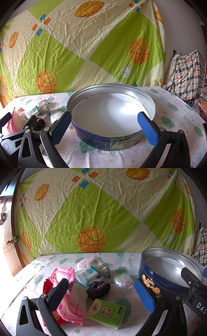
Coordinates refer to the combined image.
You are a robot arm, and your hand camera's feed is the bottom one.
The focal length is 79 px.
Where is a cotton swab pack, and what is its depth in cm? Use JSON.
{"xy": [94, 272], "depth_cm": 22.4}
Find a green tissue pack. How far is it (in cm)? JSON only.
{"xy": [106, 313], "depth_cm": 12.0}
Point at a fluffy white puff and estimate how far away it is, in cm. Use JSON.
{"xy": [85, 263], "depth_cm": 28.5}
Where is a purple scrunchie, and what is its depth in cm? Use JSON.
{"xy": [98, 288], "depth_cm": 18.0}
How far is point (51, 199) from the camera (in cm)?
28.6
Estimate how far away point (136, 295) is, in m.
0.177
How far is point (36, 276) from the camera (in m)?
0.263
